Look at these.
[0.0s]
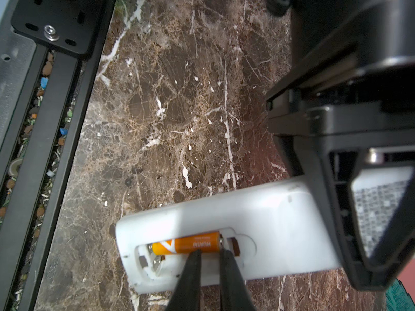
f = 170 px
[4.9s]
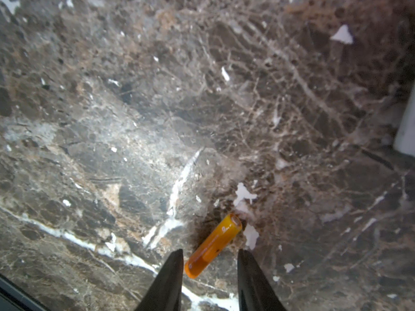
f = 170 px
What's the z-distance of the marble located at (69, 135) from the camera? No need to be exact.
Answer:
Approx. 105 millimetres
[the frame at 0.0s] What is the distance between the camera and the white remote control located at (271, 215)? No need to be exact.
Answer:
Approx. 88 millimetres
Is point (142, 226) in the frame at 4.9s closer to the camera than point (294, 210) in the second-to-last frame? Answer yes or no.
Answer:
No
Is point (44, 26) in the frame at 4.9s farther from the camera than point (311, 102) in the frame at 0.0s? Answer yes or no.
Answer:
Yes
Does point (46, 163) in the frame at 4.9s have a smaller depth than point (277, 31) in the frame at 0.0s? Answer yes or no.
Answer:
Yes
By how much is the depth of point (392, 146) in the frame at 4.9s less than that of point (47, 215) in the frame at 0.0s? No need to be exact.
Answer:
104 millimetres
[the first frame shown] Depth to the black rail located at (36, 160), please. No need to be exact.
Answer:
Approx. 188 millimetres
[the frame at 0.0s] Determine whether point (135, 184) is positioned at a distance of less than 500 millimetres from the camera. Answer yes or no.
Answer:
Yes
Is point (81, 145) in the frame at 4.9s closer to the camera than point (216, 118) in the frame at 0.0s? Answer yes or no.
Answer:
Yes
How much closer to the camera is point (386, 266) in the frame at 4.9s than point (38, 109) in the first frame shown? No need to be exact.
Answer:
107 millimetres
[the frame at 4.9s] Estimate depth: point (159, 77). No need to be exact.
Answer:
Approx. 90 millimetres
